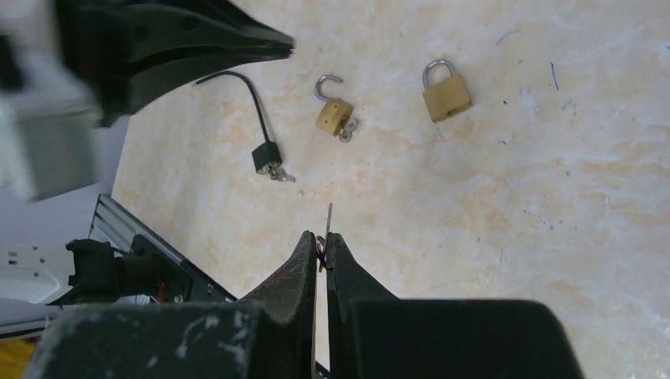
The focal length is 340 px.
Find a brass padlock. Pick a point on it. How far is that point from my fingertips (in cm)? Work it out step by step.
Where the fingertips would meet: at (326, 239), depth ≈ 14.9 cm
Brass padlock: at (445, 96), depth ≈ 30.7 cm
Ahead = object depth - fingertip depth = 30.7 - 14.9 = 15.8 cm
Right of the fingertips ≈ 10.3 cm
Down from the fingertips ≈ -10.6 cm
Total distance = sqrt(ahead^2 + right^2 + down^2) = sqrt(15.8^2 + 10.3^2 + (-10.6)^2) = 21.6 cm
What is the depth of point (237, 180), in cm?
48.1
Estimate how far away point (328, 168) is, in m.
0.39
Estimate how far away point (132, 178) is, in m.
0.67
